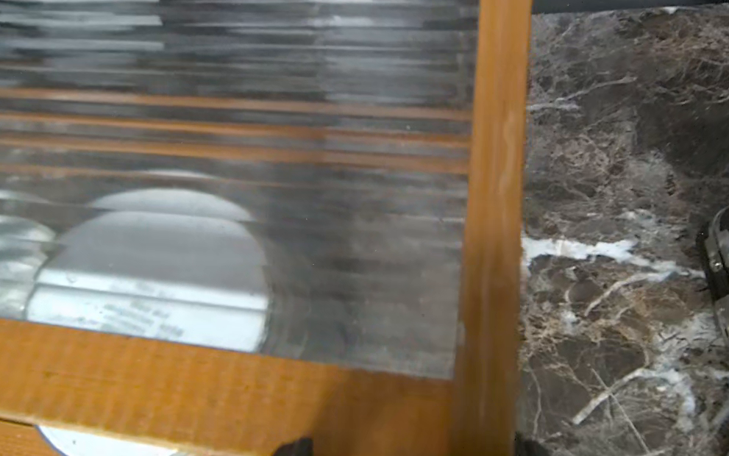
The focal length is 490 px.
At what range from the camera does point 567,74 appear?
0.284m

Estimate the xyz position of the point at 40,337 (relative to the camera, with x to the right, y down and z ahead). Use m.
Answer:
(-0.074, 0.023, 0.122)

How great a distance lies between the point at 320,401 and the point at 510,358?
4.2 centimetres

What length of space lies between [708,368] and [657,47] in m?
0.170

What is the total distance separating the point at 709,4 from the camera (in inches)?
10.98

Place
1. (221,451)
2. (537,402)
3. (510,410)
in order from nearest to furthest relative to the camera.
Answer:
(510,410) → (221,451) → (537,402)

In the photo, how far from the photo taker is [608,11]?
0.999ft

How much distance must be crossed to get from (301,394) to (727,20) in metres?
0.321

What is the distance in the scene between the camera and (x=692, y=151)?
257 mm

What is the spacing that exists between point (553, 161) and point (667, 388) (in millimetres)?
119

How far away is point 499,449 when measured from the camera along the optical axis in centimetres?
8.3

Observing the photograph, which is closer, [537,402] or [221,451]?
[221,451]

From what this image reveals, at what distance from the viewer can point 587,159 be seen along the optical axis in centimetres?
26.8

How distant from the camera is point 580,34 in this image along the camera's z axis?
289mm

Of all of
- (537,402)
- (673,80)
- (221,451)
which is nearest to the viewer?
(221,451)

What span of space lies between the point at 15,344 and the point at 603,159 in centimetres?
26.5

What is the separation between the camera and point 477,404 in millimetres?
84

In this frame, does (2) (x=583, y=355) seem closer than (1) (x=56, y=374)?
No

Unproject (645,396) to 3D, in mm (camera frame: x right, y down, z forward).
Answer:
(134, 73, 233)

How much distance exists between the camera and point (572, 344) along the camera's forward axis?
0.246 m

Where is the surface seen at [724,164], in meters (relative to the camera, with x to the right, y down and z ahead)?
(0.195, -0.032, 0.251)

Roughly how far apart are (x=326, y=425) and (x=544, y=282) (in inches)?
7.23

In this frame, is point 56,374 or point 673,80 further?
point 673,80
